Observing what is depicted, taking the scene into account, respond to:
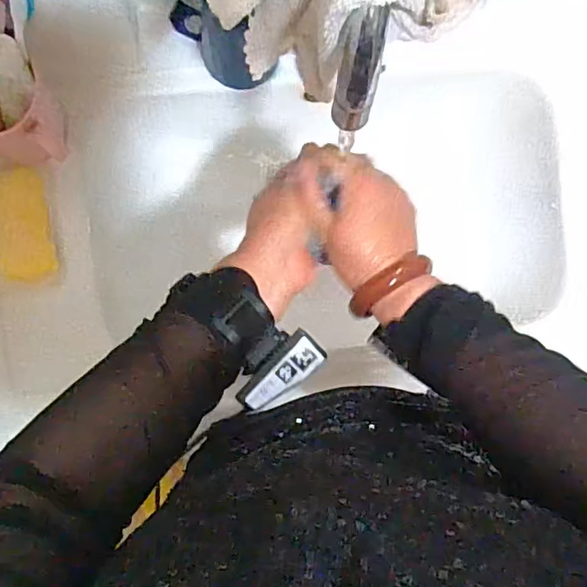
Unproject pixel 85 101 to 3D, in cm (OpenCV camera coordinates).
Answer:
(-20.2, -18.3, 53.7)

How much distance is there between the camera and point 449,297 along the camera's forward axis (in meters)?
0.379

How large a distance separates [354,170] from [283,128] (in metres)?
0.266

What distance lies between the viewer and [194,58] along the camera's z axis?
567 millimetres

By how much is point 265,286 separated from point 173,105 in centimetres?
29.2

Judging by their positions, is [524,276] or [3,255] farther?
[524,276]

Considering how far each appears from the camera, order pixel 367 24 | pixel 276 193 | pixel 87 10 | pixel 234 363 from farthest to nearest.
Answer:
pixel 87 10 → pixel 276 193 → pixel 234 363 → pixel 367 24

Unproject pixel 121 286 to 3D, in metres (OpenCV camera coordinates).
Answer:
(-0.187, -0.006, 0.585)

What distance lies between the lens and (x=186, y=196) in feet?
2.005

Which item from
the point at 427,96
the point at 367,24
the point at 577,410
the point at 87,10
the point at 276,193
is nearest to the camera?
the point at 367,24

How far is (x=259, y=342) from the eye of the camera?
37.5 cm

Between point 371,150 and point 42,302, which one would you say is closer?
point 42,302

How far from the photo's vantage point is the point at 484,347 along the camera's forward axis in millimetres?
363

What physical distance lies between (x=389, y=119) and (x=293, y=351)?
1.506 ft

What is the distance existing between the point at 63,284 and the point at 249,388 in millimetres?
285

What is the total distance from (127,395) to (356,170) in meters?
0.217

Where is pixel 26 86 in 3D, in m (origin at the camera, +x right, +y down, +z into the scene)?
(-0.220, -0.168, 0.457)

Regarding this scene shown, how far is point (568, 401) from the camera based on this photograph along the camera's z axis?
32.3 cm

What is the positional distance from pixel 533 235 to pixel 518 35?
225 millimetres

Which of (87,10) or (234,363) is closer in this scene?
(234,363)

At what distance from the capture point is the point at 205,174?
615mm

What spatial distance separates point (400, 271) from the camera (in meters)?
0.391

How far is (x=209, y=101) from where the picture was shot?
59.1 cm
